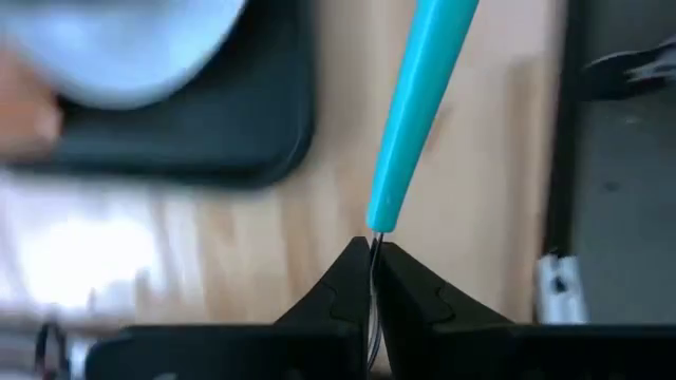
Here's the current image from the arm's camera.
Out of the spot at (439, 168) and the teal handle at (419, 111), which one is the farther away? the spot at (439, 168)
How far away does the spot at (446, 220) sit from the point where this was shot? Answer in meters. 0.241 meters
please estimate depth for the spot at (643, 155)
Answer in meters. 0.200 meters
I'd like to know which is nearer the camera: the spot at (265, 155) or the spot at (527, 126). the spot at (527, 126)
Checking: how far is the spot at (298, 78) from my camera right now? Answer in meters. 0.238 meters
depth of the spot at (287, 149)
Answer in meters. 0.256 meters
